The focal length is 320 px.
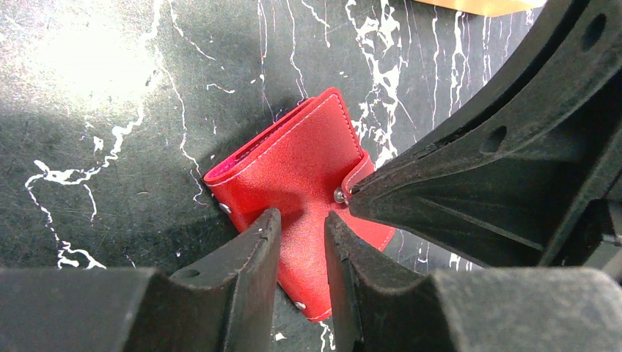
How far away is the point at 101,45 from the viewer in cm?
10.8

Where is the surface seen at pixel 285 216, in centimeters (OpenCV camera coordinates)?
(-0.9, 1.8, 15.4)

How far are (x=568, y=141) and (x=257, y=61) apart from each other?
12.1 cm

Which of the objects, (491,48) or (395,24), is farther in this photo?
(491,48)

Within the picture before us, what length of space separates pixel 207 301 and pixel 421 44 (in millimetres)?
239

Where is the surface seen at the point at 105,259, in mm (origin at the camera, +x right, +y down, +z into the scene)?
(-75, 30, 118)

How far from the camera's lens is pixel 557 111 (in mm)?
73

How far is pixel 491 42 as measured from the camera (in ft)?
1.00

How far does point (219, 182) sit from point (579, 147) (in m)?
0.12

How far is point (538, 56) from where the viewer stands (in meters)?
0.09

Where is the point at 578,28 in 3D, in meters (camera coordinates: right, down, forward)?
(0.063, -0.035, 0.073)

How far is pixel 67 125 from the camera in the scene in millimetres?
105

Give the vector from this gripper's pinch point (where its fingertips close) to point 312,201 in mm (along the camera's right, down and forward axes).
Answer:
(6, -6, 12)

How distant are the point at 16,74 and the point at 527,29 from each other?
455 millimetres

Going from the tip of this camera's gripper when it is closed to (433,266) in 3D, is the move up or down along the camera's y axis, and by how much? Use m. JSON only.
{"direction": "down", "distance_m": 0.062}

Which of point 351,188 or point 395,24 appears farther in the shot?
point 395,24

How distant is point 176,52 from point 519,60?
120 millimetres

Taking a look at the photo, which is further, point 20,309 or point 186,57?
point 186,57

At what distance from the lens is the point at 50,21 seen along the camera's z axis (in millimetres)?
99

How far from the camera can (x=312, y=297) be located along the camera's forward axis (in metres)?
0.17

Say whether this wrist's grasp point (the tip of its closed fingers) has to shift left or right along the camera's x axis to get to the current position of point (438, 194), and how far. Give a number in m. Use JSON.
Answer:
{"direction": "right", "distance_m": 0.055}

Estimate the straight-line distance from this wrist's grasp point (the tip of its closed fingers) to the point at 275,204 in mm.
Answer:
13

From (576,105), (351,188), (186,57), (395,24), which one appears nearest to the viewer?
(576,105)

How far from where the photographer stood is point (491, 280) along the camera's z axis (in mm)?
33

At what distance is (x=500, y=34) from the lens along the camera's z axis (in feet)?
1.03

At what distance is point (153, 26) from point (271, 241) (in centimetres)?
9.2

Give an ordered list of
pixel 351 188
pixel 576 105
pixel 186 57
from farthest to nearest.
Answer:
pixel 351 188
pixel 186 57
pixel 576 105
